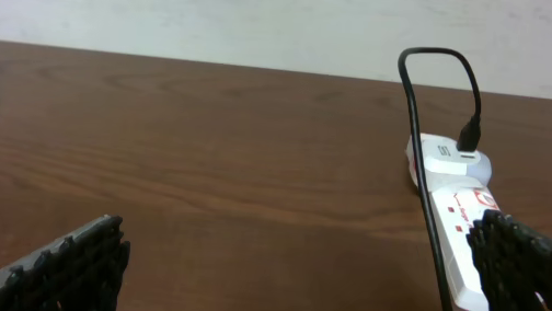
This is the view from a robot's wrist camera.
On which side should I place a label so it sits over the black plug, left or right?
right
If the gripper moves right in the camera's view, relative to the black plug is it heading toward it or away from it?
toward it
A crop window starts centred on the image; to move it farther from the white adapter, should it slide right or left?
left
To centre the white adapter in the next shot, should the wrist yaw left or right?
right
